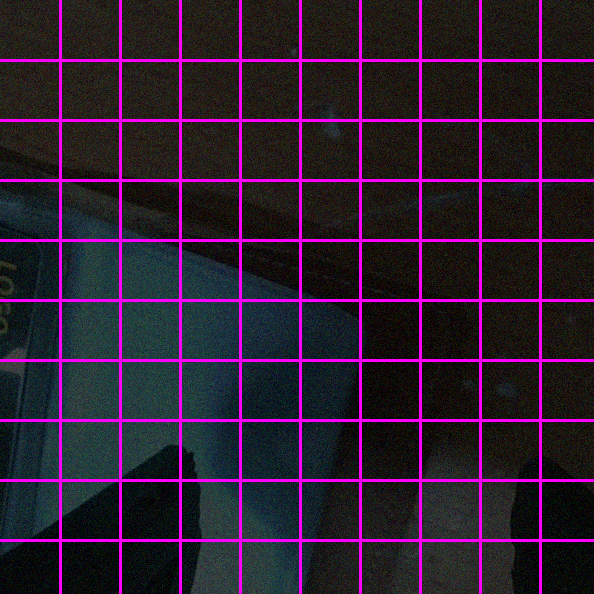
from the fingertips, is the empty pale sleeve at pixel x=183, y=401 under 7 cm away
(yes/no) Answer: yes
